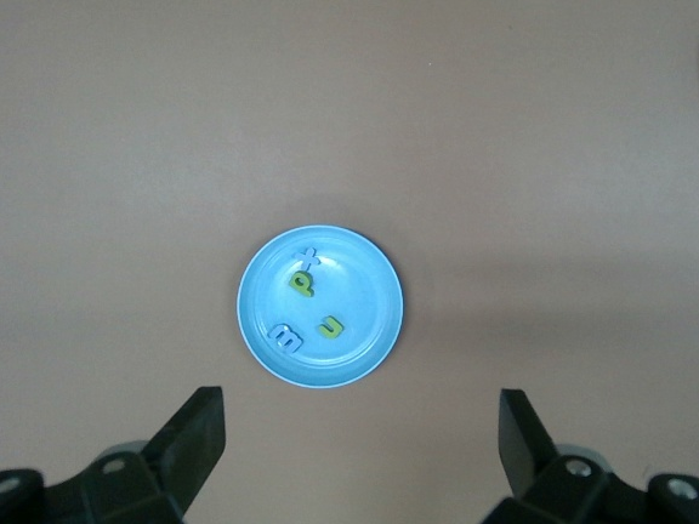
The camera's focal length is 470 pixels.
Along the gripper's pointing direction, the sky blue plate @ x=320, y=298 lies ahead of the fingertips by 418 millimeters.
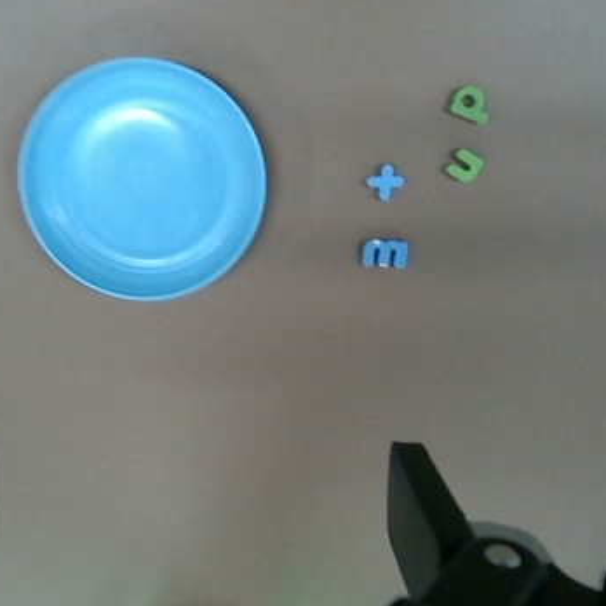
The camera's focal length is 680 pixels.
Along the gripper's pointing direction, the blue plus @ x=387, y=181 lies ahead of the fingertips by 405 millimeters.
